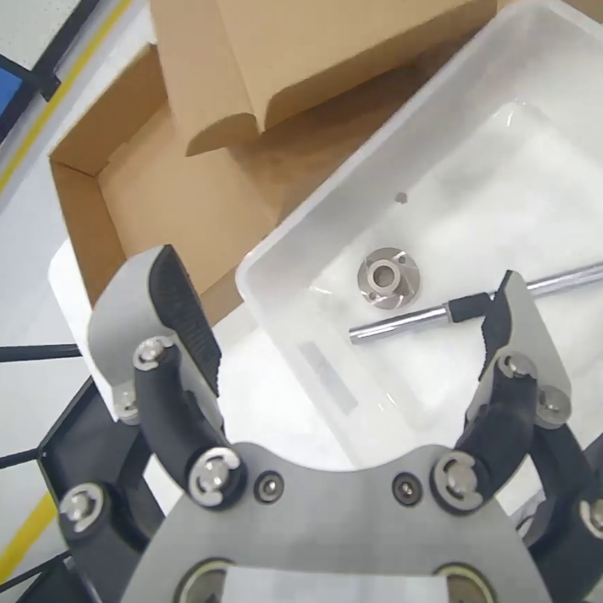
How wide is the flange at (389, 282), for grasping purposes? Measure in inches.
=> 2.2 inches
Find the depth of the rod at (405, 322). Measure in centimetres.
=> Estimated at 29.0 centimetres.
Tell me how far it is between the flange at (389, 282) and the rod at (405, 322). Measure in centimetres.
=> It comes to 3.7 centimetres.
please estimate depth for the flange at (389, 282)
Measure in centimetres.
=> The flange at (389, 282) sits about 29.4 centimetres away.
